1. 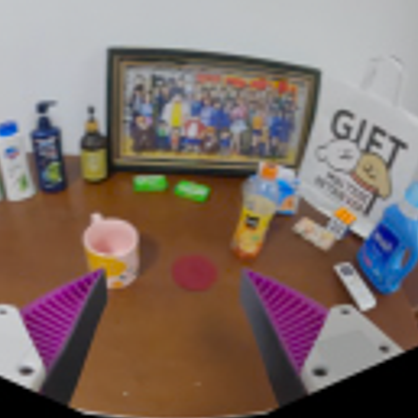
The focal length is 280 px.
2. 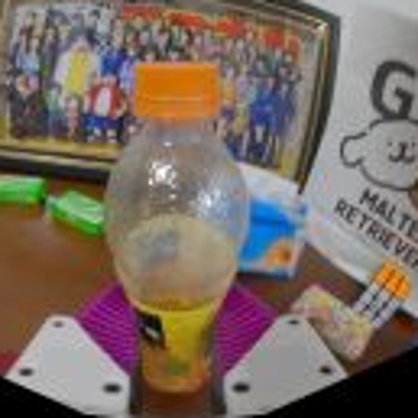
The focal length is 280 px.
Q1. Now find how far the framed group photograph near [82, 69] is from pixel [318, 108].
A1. About 409 millimeters apart.

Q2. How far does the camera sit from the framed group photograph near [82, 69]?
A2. Somewhere near 365 millimeters.

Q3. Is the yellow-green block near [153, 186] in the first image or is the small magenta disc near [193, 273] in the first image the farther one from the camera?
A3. That's the yellow-green block.

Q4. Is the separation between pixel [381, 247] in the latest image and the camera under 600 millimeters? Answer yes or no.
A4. Yes

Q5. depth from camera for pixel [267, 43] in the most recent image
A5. The camera is 402 millimeters from pixel [267, 43] in the most recent image.

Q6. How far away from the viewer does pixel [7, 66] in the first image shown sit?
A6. Somewhere near 617 millimeters.

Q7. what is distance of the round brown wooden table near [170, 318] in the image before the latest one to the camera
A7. Approximately 466 millimeters.

